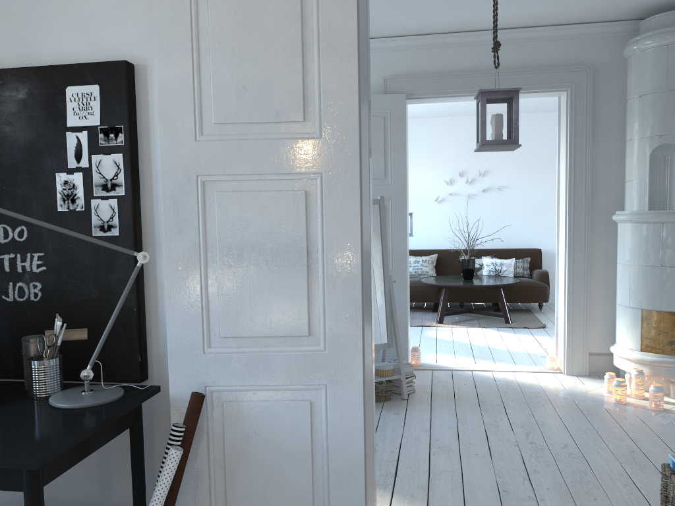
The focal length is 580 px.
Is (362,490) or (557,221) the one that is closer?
(362,490)

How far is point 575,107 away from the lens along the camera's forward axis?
15.3 ft

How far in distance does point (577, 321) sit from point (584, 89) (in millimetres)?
1857

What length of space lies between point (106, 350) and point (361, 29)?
1.48m

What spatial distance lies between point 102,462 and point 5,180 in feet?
3.73

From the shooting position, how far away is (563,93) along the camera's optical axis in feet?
15.6

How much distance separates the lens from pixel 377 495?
2813 millimetres

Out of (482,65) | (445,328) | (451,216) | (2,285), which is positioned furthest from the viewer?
(451,216)

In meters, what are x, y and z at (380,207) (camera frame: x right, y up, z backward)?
(0.32, 0.42, -4.36)

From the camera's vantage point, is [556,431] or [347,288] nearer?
[347,288]

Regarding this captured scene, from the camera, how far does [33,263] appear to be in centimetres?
219

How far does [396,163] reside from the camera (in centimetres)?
488

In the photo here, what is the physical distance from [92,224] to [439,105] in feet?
21.1

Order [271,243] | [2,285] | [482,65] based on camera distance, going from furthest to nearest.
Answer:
[482,65]
[2,285]
[271,243]

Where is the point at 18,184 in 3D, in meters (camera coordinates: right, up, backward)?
(-1.18, 0.30, -2.17)

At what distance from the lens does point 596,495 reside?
2.77 meters

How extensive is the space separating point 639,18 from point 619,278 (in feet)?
6.55

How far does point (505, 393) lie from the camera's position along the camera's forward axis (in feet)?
14.4

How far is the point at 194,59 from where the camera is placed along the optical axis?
1920mm

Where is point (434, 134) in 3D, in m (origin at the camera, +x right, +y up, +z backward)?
(1.46, 1.94, -8.78)

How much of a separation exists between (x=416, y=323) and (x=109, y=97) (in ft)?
18.6

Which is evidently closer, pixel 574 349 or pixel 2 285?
pixel 2 285

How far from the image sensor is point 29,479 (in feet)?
4.86
